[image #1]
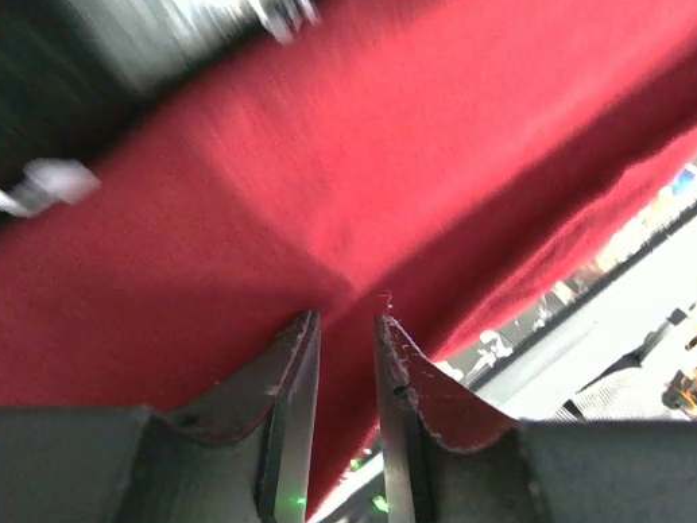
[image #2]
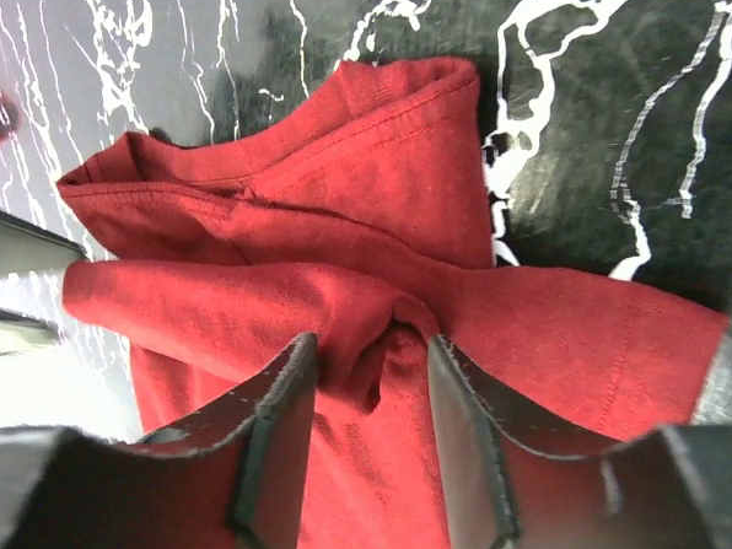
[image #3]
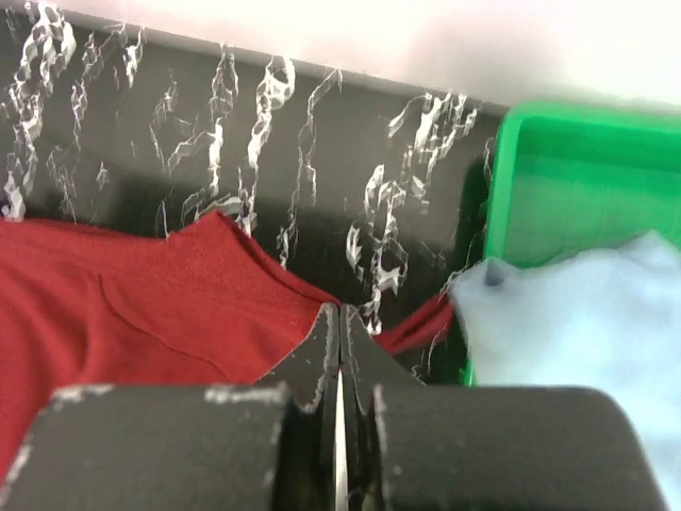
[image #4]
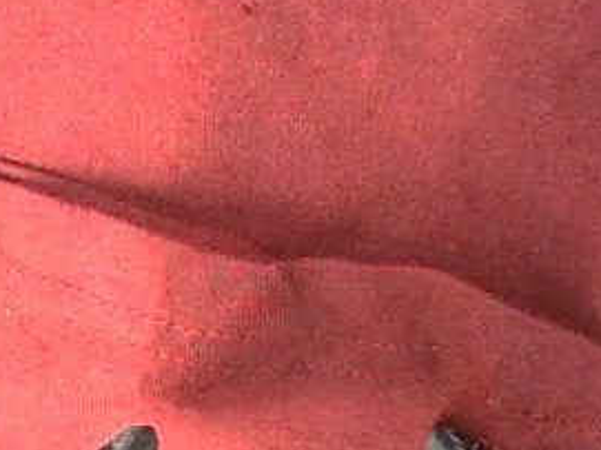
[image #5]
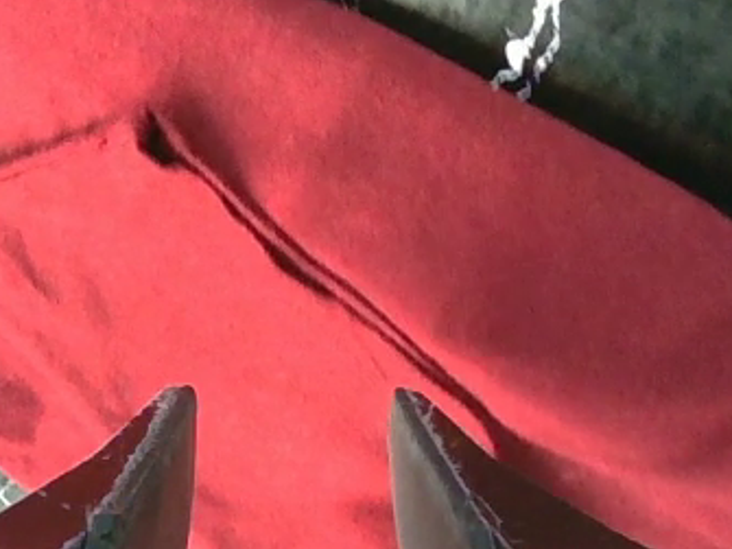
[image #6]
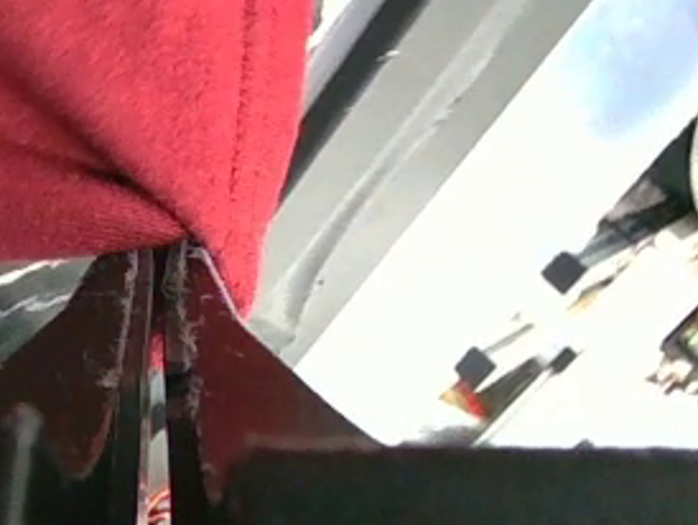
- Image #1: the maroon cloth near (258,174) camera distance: 10.6 cm
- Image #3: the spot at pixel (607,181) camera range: 32.1 cm
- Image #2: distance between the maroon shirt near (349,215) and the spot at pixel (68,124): 23.1 cm
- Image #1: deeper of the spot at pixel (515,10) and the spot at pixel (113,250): The spot at pixel (515,10)
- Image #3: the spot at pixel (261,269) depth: 31.9 cm
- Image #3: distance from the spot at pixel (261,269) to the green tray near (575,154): 25.4 cm
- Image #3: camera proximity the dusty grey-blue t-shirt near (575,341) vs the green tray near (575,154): The dusty grey-blue t-shirt
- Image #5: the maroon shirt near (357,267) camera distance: 15.9 cm
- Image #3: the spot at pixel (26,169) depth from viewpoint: 36.2 cm
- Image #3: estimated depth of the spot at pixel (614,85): 27.2 cm
